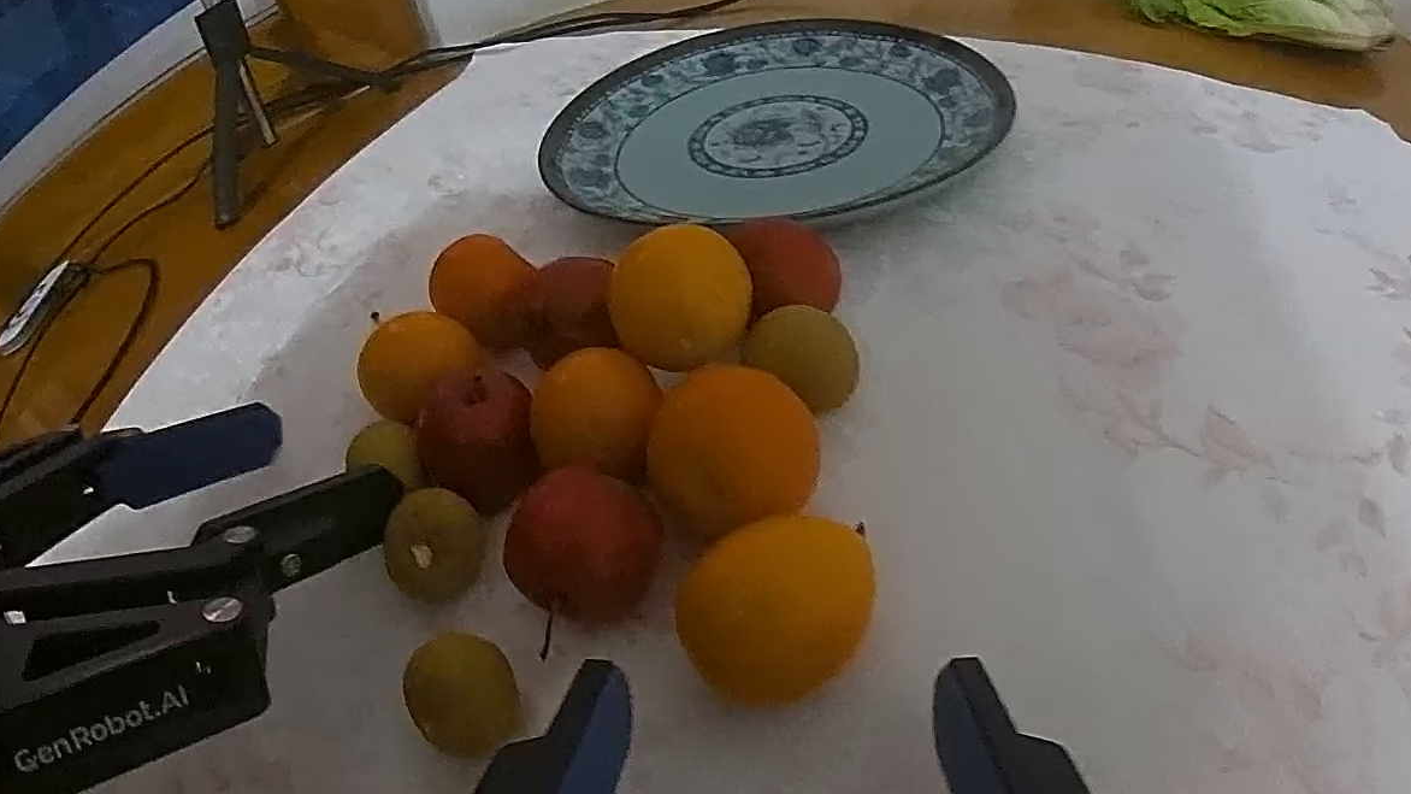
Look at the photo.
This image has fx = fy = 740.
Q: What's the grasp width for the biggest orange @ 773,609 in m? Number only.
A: 0.037
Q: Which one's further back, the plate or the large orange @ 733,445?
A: plate
